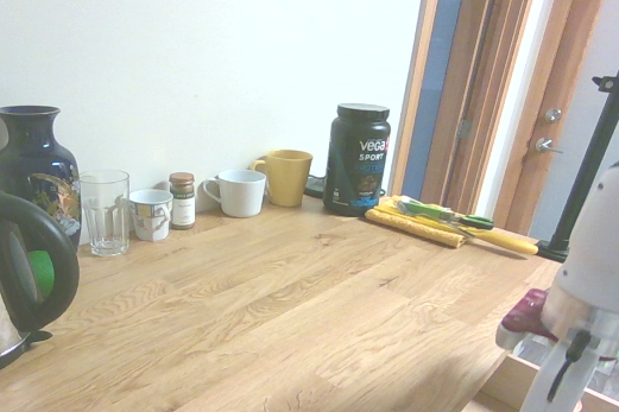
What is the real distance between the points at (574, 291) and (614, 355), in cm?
6.7
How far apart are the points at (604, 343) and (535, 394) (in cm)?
7.7
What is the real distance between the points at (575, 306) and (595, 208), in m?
0.091
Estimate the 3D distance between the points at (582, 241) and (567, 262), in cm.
3.3
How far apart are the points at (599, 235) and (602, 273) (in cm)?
3.4
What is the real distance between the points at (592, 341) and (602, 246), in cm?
9.0
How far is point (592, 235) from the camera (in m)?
0.403
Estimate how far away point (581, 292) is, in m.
0.418
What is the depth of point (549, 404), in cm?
41.0
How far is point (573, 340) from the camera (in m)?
0.421
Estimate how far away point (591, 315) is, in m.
0.414
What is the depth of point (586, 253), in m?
0.410
